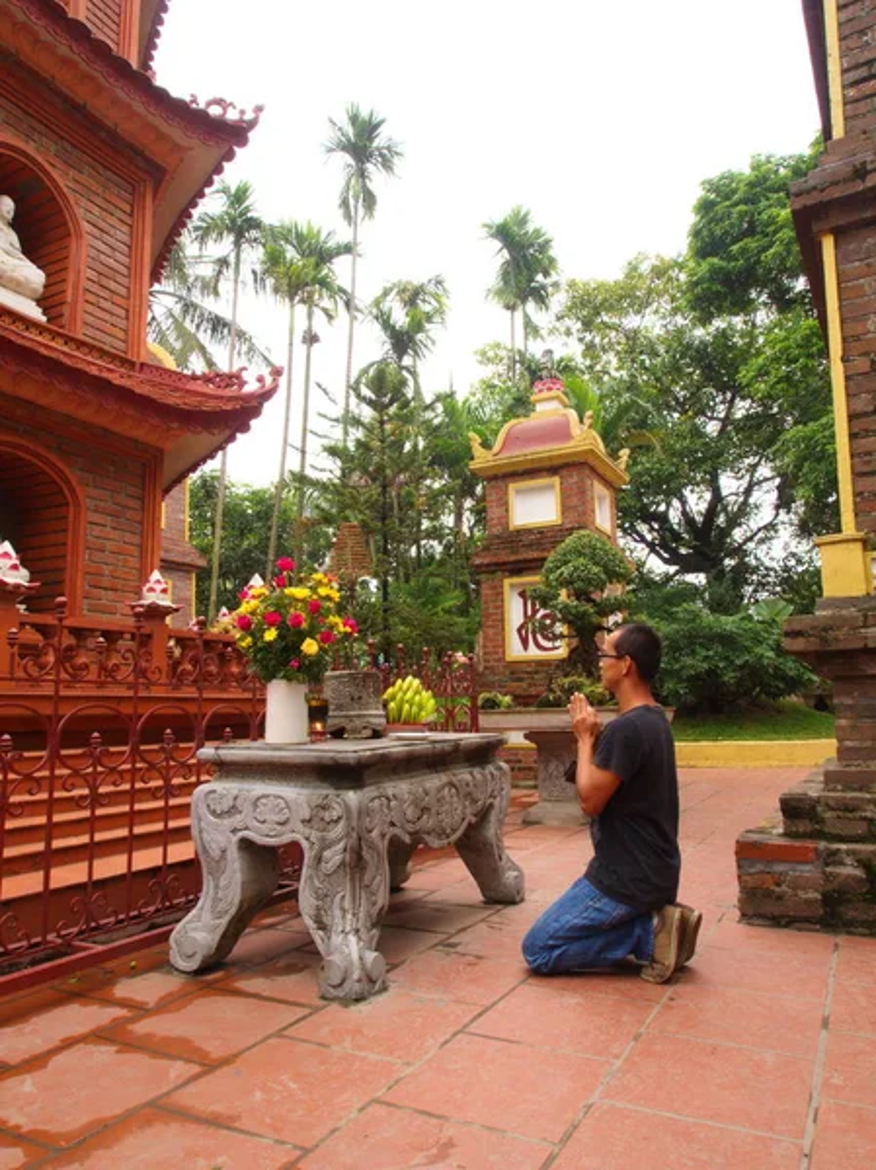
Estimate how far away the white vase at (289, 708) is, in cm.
344.3
